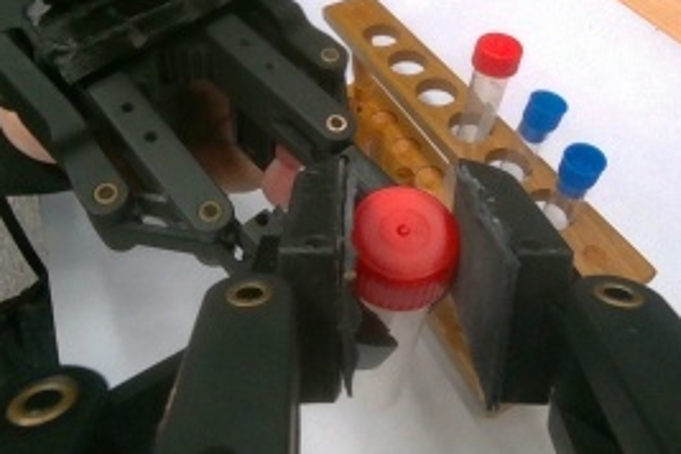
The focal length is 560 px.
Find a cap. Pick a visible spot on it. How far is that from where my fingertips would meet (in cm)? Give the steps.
Where the fingertips would meet: at (389, 220), depth ≈ 11.2 cm
Cap: at (404, 235), depth ≈ 8.5 cm
Ahead = object depth - fingertip depth = 8.5 - 11.2 = -2.7 cm
Right of the fingertips ≈ 0.0 cm
Down from the fingertips ≈ 0.0 cm
Straight-line distance = √(ahead² + right² + down²) = √((-2.7)² + 0.0² + 0.0²) = 2.7 cm
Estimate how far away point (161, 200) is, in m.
0.124
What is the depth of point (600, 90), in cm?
41.9
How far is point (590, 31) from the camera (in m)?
0.467
